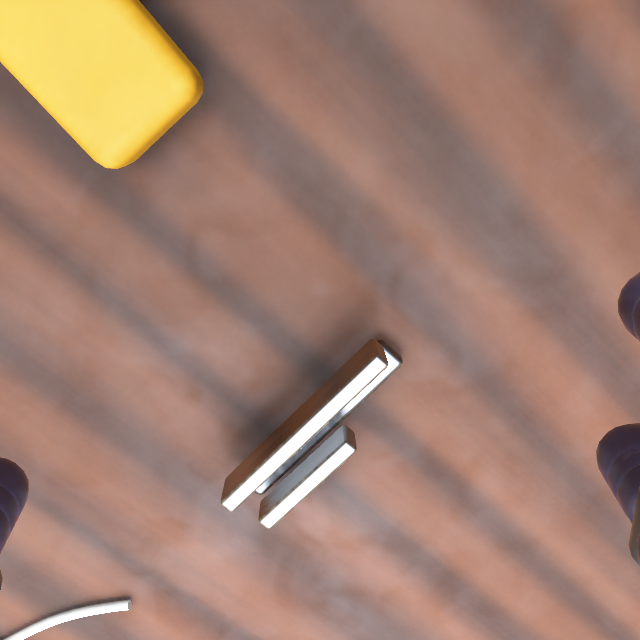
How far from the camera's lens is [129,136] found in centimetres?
20.9

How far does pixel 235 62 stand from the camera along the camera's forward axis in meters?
0.226

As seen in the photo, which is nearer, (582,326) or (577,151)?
(577,151)

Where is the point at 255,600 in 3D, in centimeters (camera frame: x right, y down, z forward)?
(-3.6, 15.5, 32.0)

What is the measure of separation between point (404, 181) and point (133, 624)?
10.98 inches

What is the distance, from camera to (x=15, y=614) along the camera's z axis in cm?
32.0

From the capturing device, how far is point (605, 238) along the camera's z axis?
10.01 inches

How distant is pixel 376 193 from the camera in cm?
24.5

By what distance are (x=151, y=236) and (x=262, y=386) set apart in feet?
0.279

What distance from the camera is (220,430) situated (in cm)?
28.3

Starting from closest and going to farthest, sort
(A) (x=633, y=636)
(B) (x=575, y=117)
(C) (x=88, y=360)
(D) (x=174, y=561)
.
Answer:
(B) (x=575, y=117) → (C) (x=88, y=360) → (D) (x=174, y=561) → (A) (x=633, y=636)

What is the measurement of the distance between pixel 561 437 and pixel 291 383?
0.137 meters

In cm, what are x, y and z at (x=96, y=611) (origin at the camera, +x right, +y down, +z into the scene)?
(-12.0, 15.7, 31.3)

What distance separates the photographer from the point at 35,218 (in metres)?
0.245

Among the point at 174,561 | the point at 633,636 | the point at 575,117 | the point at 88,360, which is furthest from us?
the point at 633,636

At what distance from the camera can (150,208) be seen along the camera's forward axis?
245mm

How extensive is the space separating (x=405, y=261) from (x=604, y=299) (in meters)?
0.093

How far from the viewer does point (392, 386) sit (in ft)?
0.908

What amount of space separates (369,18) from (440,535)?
0.249 m

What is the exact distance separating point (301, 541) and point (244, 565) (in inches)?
1.35

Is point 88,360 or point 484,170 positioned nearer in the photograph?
point 484,170

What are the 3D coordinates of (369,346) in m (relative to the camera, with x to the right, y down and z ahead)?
(0.021, 0.011, 0.248)

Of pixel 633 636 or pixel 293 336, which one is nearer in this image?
pixel 293 336
